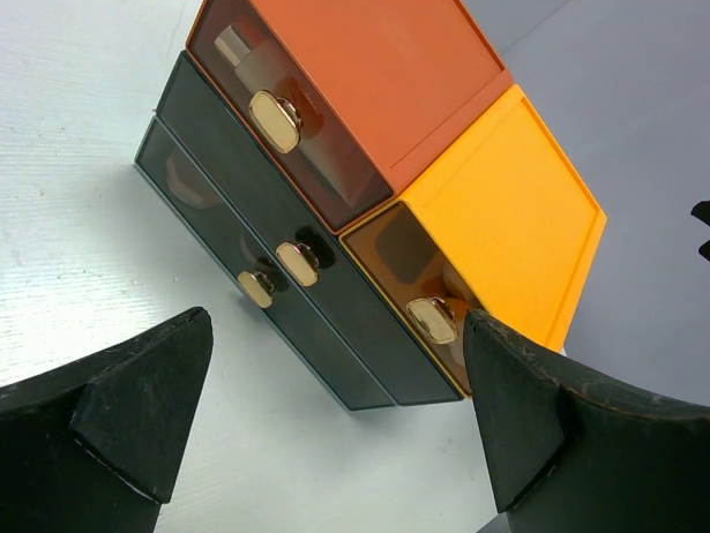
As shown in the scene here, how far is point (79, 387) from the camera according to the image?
3.19 inches

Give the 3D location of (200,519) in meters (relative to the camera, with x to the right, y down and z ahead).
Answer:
(-0.125, 0.205, 0.361)

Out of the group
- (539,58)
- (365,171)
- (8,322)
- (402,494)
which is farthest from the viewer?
(539,58)

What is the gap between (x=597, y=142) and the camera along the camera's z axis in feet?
2.467

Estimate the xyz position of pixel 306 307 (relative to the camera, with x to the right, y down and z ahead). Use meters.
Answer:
(-0.043, 0.036, 0.401)

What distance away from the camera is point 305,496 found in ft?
1.371

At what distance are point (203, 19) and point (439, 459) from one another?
1.614 feet

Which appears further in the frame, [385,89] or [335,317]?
[335,317]

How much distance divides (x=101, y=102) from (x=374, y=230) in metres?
0.311

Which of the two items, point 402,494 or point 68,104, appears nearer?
point 68,104

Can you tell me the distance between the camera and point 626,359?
75.1 cm

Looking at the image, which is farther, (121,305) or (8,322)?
(121,305)

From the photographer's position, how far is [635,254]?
2.379 feet

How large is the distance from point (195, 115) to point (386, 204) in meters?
0.160

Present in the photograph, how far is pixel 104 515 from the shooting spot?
86 millimetres

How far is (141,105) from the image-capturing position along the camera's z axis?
448mm

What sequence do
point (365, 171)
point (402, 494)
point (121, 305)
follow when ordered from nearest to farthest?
1. point (365, 171)
2. point (121, 305)
3. point (402, 494)

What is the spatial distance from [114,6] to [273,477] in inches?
19.55

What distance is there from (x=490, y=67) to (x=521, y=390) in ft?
1.233

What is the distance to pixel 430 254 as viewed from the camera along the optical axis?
0.289 meters

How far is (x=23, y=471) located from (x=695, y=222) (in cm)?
81.8

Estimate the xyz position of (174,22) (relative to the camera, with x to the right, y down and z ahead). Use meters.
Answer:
(-0.202, -0.274, 0.504)

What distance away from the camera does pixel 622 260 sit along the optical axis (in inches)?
29.14
